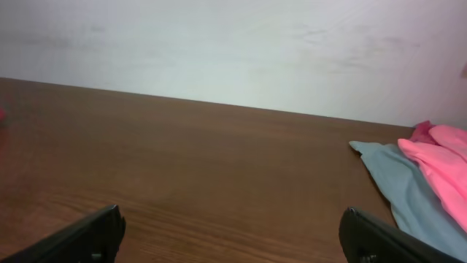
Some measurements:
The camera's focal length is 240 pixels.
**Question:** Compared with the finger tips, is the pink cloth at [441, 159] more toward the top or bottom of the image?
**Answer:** top

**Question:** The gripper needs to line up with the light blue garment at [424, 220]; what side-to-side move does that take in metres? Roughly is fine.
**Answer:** right 0.25

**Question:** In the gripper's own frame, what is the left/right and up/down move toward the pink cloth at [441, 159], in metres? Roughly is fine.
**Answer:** right 0.34; down 0.13

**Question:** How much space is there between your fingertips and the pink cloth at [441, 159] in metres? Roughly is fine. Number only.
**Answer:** 0.44

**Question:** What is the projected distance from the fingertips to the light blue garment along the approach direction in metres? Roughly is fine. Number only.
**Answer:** 0.16

